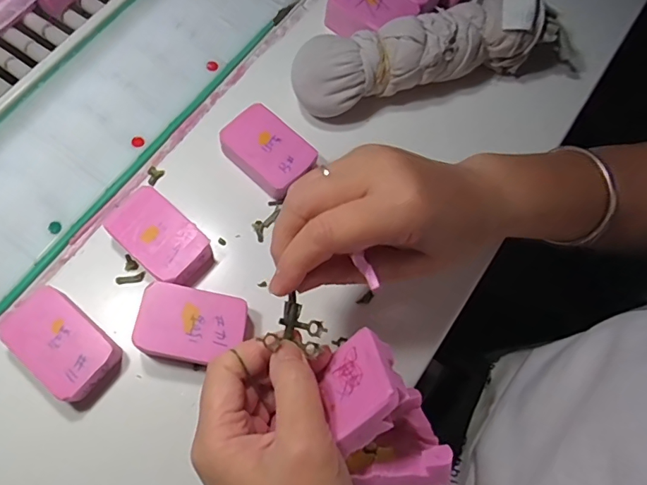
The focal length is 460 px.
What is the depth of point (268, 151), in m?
0.354
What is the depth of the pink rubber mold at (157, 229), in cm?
34.0
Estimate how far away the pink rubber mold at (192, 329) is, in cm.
31.7
